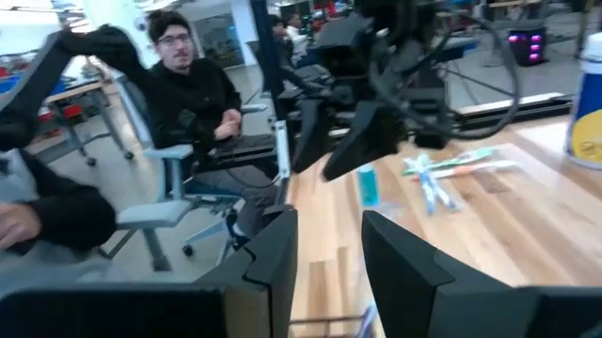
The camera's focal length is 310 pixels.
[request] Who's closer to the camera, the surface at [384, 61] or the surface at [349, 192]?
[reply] surface at [384, 61]
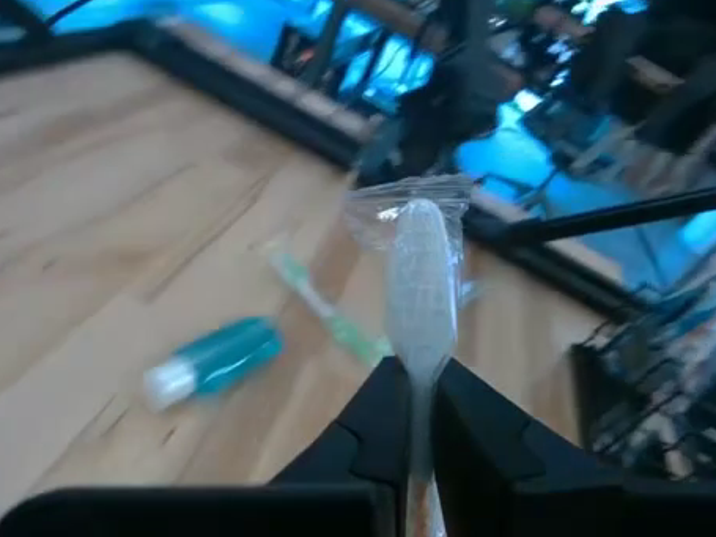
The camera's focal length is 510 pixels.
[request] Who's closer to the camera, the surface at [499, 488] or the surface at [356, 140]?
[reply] surface at [499, 488]
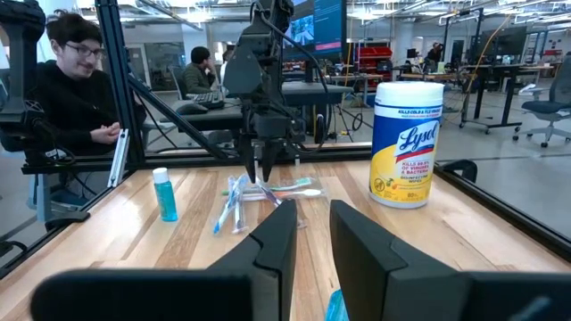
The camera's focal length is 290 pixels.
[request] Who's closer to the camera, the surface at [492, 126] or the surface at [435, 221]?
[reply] surface at [435, 221]
